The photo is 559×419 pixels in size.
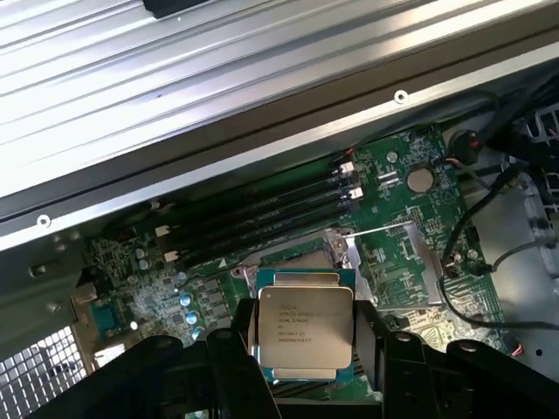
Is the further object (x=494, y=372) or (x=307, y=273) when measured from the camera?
(x=307, y=273)

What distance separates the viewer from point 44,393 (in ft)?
0.953

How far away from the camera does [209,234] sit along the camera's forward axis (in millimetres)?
273

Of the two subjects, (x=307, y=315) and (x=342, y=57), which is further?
(x=342, y=57)

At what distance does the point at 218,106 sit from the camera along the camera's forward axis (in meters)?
0.297

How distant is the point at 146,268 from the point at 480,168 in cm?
29.0

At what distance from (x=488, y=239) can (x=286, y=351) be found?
232 mm

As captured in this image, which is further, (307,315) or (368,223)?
(368,223)

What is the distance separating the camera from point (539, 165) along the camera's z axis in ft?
0.822

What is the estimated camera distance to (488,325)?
0.859 ft

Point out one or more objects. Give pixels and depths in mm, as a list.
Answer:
- cpu (304,335): 136 mm

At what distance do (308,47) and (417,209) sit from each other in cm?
16.6

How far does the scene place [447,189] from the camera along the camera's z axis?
0.273 metres

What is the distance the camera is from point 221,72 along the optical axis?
0.297m

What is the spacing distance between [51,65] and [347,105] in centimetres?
29.9

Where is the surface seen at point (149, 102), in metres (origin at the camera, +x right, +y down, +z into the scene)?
(-0.112, -0.096, 0.297)

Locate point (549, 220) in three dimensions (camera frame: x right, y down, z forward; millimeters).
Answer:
(219, 6, 275)

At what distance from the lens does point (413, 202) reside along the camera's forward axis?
27.4cm
